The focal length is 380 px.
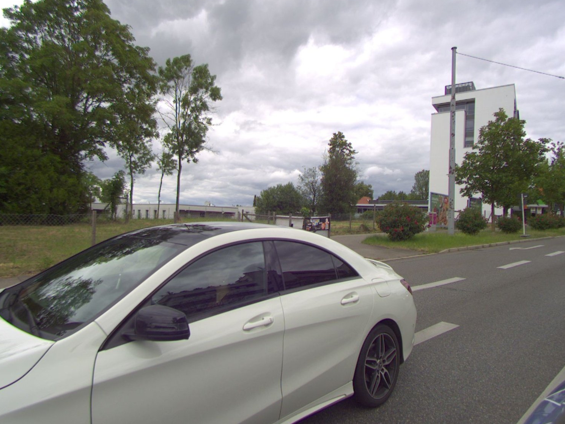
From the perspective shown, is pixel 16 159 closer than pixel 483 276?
No

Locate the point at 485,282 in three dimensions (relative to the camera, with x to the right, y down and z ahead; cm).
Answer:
(457, 153, 893)

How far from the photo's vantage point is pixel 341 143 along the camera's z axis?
213 ft

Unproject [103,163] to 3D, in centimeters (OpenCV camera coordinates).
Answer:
(-1139, -297, 2309)

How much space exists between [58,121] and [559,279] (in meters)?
24.4

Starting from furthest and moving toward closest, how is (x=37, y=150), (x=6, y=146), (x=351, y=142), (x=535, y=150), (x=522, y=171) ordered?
1. (x=351, y=142)
2. (x=522, y=171)
3. (x=535, y=150)
4. (x=37, y=150)
5. (x=6, y=146)

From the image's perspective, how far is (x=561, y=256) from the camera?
15010 mm

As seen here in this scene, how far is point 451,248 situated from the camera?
54.3 ft

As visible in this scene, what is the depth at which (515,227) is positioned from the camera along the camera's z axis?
98.0ft

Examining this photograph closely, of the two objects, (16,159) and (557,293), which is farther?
(16,159)

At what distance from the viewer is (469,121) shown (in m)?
75.0

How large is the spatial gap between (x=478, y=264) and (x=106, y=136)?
81.6ft

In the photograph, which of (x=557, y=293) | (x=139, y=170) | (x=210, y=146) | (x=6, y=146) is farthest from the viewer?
(x=139, y=170)

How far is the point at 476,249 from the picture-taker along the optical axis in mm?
17393

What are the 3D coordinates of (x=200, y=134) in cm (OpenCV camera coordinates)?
(-694, -628, 3114)

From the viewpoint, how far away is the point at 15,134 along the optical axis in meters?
20.4

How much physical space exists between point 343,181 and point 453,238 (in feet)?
133

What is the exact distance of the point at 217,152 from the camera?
33.9 meters

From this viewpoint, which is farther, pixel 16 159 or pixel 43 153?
pixel 43 153

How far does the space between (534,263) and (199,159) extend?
25719mm

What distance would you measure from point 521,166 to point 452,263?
18.2 metres

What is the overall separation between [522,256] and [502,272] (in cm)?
495

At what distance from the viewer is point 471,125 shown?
74649 mm
